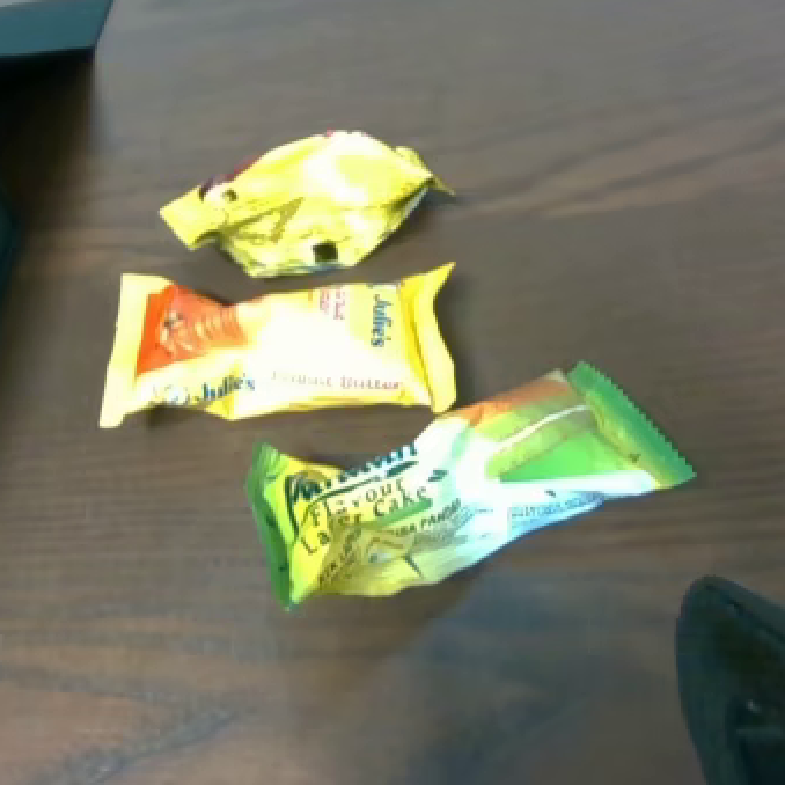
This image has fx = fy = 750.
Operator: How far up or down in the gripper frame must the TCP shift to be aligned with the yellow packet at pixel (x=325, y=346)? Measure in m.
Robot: 0.028 meters down
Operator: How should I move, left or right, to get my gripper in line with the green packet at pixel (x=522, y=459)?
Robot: Right
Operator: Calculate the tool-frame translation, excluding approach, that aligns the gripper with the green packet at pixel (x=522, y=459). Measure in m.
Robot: 0.061 meters right; 0.040 meters down
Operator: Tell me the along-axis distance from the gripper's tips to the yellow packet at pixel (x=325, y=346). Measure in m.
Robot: 0.161 meters
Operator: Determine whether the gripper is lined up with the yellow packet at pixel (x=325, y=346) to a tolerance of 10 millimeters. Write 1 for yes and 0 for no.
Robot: 0
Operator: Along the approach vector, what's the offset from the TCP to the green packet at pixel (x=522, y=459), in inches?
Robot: 4.2 inches
